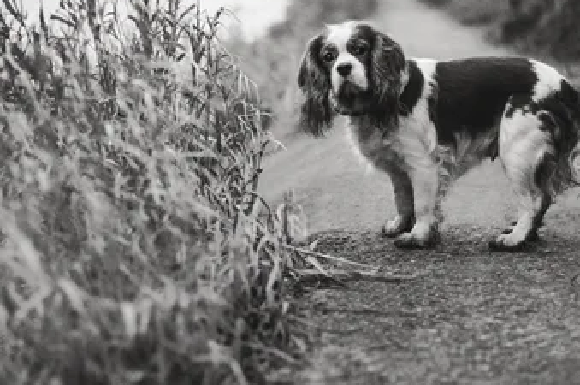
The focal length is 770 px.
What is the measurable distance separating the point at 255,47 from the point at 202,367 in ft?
29.0

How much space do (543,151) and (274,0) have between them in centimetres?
1960

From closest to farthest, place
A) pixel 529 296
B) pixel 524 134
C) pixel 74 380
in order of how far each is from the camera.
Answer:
pixel 74 380, pixel 529 296, pixel 524 134

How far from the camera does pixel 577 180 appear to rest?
155 inches

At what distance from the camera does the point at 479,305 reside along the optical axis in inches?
114

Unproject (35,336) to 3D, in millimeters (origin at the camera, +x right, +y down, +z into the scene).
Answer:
(-716, 403, 2176)

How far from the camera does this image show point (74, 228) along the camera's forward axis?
2.53 m

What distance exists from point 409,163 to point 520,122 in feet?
1.88

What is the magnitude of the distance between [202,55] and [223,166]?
565 mm

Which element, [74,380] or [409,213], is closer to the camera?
[74,380]

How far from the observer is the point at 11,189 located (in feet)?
8.59

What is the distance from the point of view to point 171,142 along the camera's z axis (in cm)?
306

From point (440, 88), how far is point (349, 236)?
896 mm

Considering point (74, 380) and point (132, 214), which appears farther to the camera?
point (132, 214)

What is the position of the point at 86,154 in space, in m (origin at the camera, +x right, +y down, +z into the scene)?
(-0.71, -0.13, 2.69)

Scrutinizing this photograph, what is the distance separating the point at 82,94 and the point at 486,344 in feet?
5.49

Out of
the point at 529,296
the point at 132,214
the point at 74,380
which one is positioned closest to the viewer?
the point at 74,380

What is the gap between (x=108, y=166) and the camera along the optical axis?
9.01 feet

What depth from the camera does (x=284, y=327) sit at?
8.58 feet

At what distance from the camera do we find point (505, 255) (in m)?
3.56

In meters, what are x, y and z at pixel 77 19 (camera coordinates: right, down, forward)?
(-0.91, -0.74, 3.26)

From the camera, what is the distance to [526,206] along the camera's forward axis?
3760 mm
